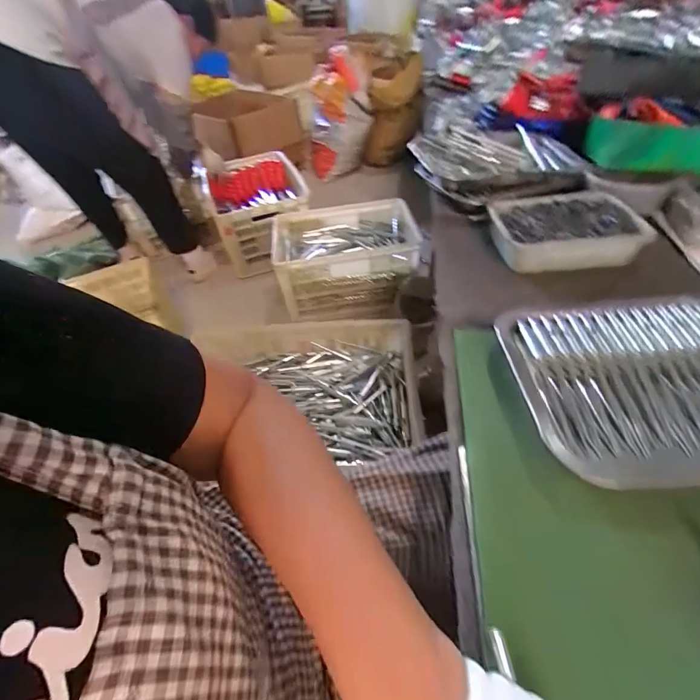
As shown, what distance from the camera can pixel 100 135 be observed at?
3.839ft

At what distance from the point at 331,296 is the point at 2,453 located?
3.614ft

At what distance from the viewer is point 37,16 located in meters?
0.75

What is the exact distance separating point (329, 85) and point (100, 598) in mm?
1902

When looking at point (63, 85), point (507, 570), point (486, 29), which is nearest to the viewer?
point (507, 570)

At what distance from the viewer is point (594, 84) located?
2.051ft

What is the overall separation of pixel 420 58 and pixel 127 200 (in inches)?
59.43

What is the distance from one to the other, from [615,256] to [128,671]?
1.890 ft

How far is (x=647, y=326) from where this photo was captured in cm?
34.5

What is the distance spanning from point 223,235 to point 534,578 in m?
1.33

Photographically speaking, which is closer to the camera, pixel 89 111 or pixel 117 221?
pixel 89 111

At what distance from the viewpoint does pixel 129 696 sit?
0.412 ft

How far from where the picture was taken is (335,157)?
1.96m

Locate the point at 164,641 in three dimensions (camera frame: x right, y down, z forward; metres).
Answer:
(-0.071, 0.112, 0.139)

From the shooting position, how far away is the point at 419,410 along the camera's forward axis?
0.98 metres

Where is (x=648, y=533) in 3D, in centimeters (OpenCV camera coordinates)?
(21.5, 13.2, 26.0)

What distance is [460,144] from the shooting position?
63.2 centimetres

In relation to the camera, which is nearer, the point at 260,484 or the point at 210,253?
the point at 260,484

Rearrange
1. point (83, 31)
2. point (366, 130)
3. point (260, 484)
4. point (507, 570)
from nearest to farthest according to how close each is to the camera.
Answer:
point (260, 484), point (507, 570), point (83, 31), point (366, 130)

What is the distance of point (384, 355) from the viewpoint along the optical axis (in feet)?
2.82

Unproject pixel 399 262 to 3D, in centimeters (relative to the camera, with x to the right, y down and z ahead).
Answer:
(15.6, -27.9, 114.5)

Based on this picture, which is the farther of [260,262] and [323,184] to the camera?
[323,184]

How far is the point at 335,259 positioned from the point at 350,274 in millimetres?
76
